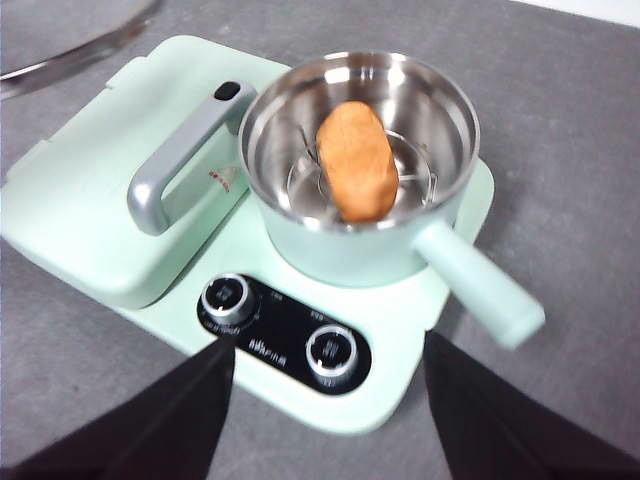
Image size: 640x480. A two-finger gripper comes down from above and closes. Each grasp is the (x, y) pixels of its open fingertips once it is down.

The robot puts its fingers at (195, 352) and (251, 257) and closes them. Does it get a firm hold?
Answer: No

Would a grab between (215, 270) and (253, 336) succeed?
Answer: Yes

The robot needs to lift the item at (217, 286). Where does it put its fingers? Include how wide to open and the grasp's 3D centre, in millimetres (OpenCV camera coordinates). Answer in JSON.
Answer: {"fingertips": [[203, 321], [258, 287]], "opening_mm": 45, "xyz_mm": [-70, 48, 328]}

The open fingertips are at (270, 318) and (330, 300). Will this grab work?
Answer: No

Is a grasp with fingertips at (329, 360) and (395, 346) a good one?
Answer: No

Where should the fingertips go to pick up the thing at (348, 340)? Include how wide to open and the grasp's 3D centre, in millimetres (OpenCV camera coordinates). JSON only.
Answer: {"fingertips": [[293, 366], [372, 350]], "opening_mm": 54, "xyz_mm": [3, 80, 302]}

